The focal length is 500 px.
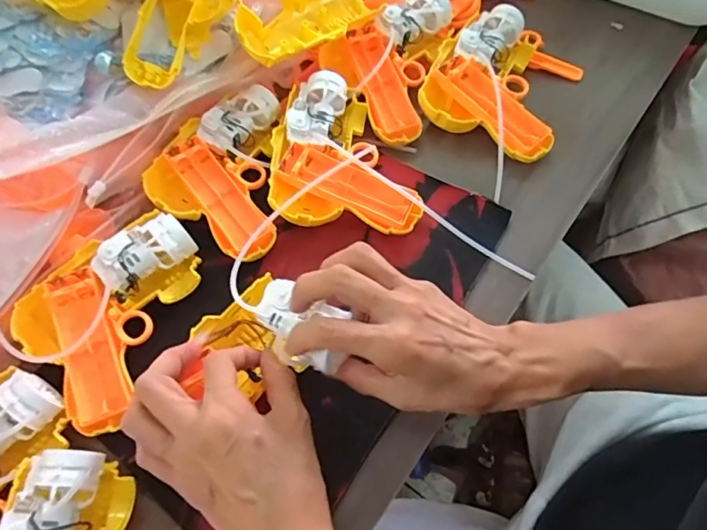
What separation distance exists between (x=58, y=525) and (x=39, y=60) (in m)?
0.324

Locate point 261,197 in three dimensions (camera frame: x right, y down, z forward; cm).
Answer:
(-7.4, -5.5, 40.6)

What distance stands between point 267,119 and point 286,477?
298mm

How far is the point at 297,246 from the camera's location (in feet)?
1.332

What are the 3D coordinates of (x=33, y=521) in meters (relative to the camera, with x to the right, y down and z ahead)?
(-0.183, 0.146, 0.285)

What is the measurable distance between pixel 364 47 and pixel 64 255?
0.313 m

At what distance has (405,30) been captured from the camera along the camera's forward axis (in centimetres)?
45.8

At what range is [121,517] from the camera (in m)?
0.307

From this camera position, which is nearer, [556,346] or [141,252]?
[556,346]

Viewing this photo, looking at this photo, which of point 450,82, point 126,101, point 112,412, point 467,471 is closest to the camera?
point 112,412

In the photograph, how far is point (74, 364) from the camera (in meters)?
0.347

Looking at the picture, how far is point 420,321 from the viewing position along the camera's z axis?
0.282 m

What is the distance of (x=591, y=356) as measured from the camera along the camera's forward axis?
0.981 ft

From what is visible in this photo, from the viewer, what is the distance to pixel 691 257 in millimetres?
526

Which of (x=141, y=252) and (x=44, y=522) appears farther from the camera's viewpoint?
(x=141, y=252)

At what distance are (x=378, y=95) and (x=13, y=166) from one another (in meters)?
0.288

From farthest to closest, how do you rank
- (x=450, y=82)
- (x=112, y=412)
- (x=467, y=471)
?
(x=467, y=471) → (x=450, y=82) → (x=112, y=412)

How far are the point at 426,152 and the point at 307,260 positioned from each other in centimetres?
14.7

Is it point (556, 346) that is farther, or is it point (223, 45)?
point (223, 45)

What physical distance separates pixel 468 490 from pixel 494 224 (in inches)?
11.02

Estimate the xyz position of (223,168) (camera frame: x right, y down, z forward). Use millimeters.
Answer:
(-108, -80, 414)

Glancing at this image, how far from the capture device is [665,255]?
536 mm

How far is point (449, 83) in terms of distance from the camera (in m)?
0.440
